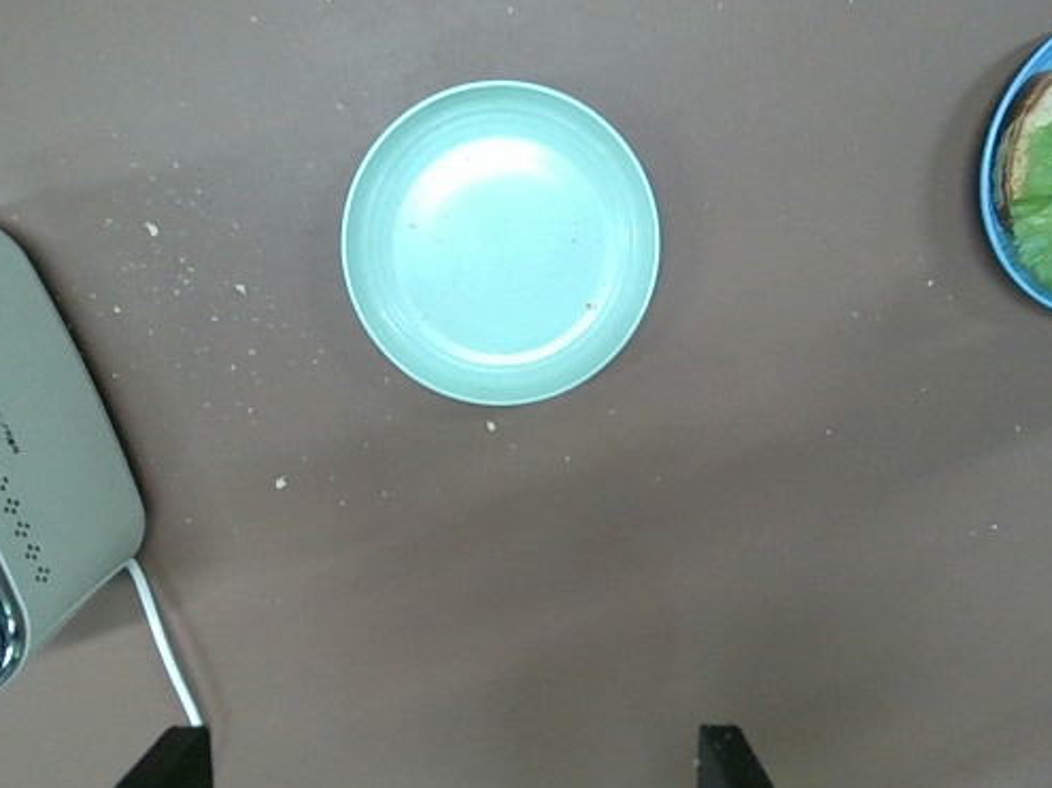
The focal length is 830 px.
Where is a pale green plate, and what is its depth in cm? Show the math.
Position in the image: (500, 241)
Opposite edges: (501, 81), (501, 406)
Apparent span = 406 − 81 = 325 px
Actual span ≈ 20.0 cm
Depth = focal length × actual span ÷ apparent span = 830 × 20.0 ÷ 325 = 51.1 cm
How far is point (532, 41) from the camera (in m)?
0.501
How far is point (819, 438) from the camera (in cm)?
57.4
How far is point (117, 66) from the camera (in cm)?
49.5
